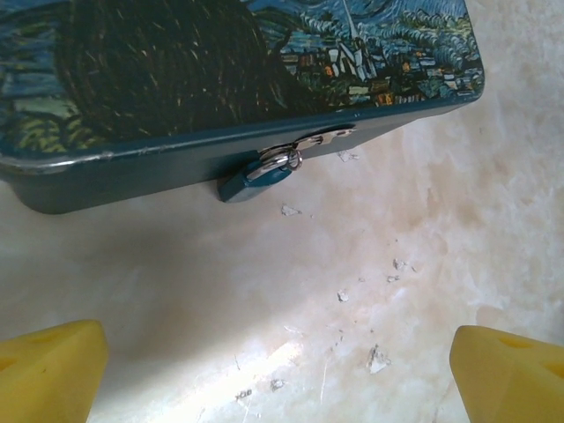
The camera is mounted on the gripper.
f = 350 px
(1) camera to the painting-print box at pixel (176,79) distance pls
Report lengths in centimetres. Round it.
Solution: 7 centimetres
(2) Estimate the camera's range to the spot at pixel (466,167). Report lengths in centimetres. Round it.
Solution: 26 centimetres
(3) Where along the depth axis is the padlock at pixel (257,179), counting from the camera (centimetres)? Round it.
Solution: 13 centimetres
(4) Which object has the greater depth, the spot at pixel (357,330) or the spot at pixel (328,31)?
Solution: The spot at pixel (357,330)
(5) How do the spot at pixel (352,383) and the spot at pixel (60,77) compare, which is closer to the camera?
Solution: The spot at pixel (60,77)
